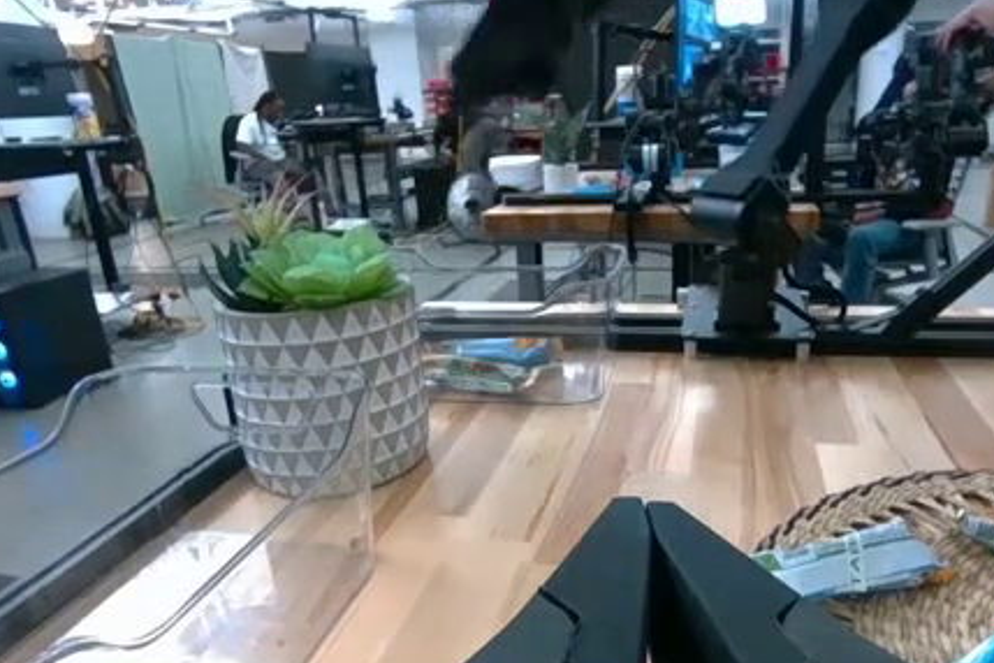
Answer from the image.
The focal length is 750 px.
How far must the end effector move forward until its tips are level with the potted plant at (x=316, y=302)? -> Looking down the gripper's axis, the fingertips are behind the potted plant at (x=316, y=302) by 14.2 inches.
Which direction, left or right, aligns the end effector with the potted plant at (x=316, y=302)? -> To bring the tool in line with the potted plant at (x=316, y=302), nudge it left.
